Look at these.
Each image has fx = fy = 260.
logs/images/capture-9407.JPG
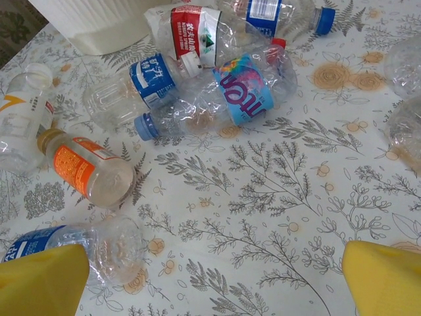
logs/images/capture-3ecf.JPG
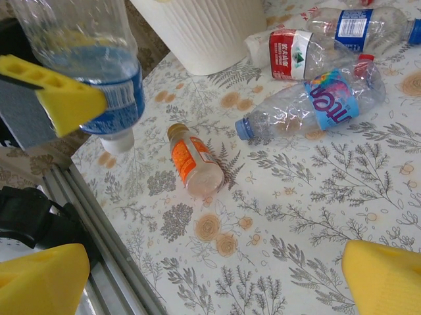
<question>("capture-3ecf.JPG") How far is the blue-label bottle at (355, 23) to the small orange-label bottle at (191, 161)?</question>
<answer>roughly 0.308m</answer>
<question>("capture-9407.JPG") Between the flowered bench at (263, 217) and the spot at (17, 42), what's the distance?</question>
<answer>That's roughly 0.705m.</answer>
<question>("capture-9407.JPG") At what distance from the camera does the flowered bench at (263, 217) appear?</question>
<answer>About 0.261m.</answer>
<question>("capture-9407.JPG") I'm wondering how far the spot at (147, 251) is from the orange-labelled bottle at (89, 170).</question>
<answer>Straight line: 0.105m.</answer>
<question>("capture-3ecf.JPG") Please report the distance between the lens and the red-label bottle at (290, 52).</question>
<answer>I'd estimate 0.397m.</answer>
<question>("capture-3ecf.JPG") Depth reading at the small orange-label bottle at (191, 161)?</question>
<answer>Close to 0.362m.</answer>
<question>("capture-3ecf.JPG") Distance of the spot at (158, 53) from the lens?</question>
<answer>It's 0.810m away.</answer>
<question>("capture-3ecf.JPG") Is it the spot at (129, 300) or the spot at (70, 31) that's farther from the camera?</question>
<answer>The farther one is the spot at (129, 300).</answer>
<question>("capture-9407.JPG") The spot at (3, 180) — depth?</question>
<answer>Looks like 0.386m.</answer>
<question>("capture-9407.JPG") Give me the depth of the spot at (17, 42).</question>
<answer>It's about 0.605m away.</answer>
